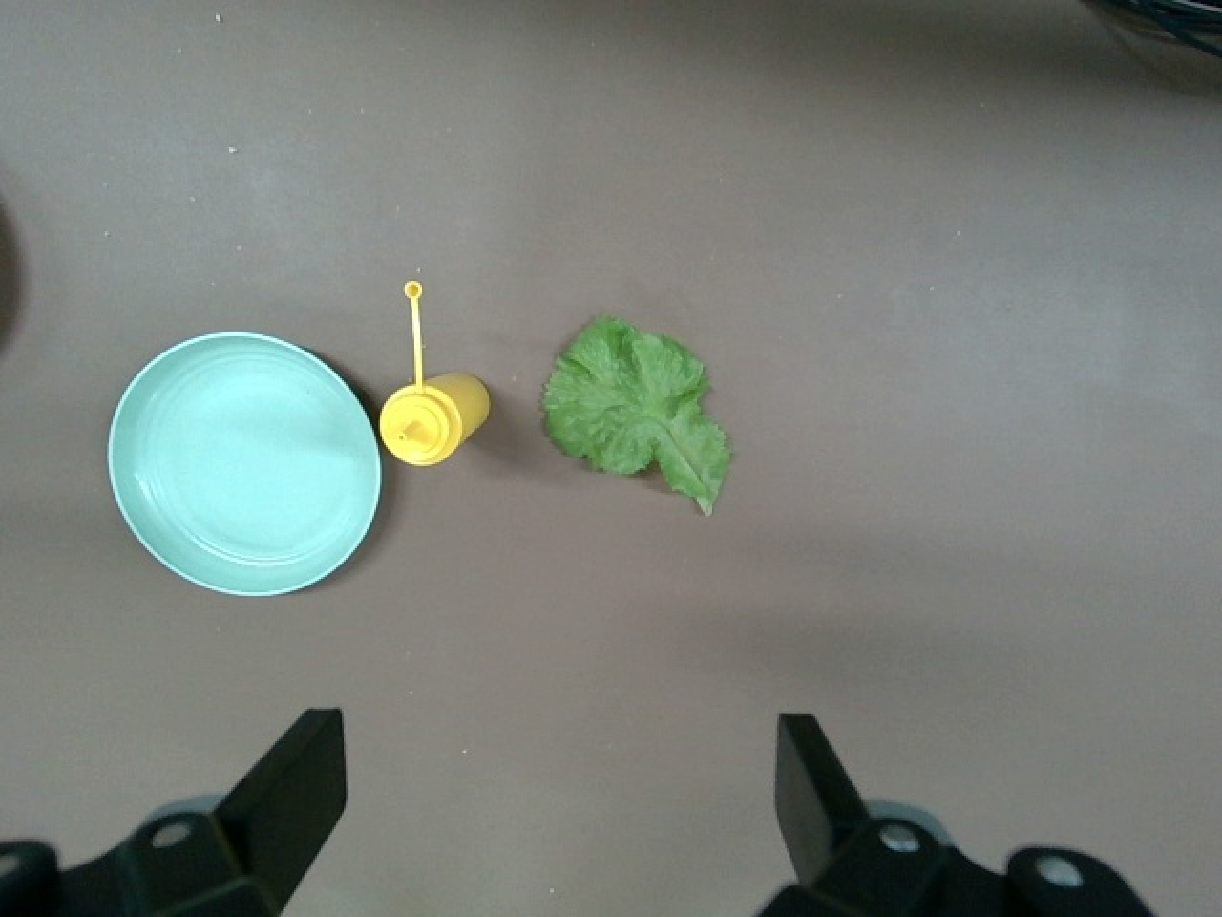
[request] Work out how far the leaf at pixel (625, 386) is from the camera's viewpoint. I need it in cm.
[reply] about 54.2 centimeters
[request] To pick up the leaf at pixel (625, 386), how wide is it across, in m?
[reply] about 0.139 meters
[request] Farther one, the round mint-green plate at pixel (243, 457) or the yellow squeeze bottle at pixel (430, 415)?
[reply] the round mint-green plate
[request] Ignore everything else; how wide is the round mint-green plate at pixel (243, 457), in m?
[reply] about 0.199 meters
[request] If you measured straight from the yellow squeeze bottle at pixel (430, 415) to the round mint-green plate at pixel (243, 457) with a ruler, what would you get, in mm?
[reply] about 235 millimeters
